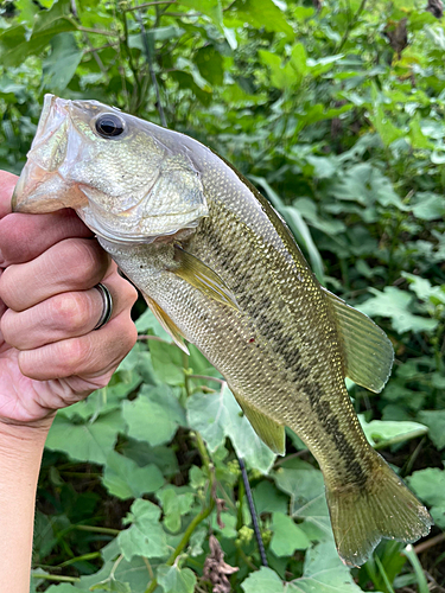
1. what depth is the silver ring at pixel [106, 306] at
Answer in cm. Tell me briefly.
Roughly 32.5 cm.
